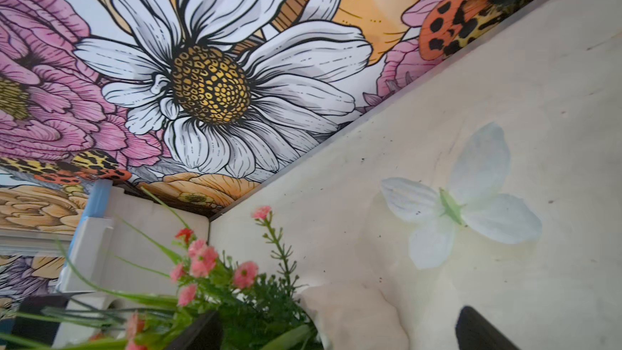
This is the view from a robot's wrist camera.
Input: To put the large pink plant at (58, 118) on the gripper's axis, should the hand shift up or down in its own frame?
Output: For pointing at the large pink plant at (58, 118), the required vertical shift in the end effector's frame is up.
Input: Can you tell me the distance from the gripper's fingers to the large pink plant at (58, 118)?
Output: The distance separating the large pink plant at (58, 118) from the fingertips is 35.7 cm.
